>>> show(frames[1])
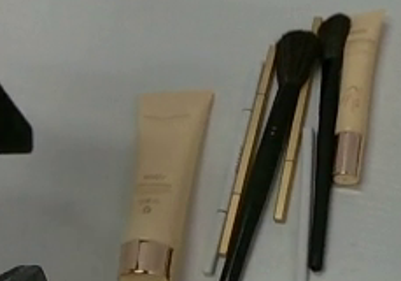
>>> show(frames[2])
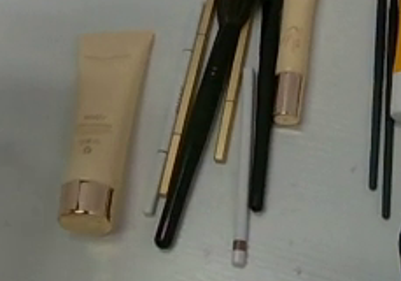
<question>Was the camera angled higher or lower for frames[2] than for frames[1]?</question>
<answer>Lower</answer>
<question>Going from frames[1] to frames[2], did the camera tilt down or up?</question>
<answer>Down</answer>
